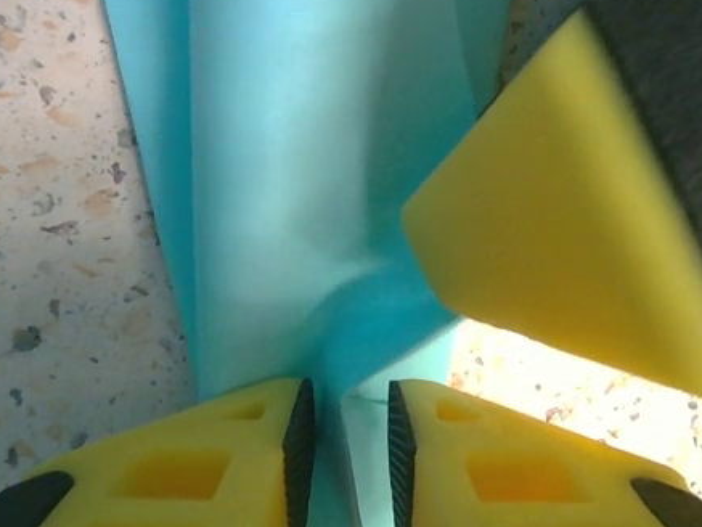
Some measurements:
1. Distance and direction, both horizontal and vertical, from the gripper's aim to the paper at column 312, row 37, in centimetres?
left by 0.6 cm, up by 5.0 cm
2. How far must you still advance to be level with the paper at column 312, row 37, in centimetres?
2.2 cm
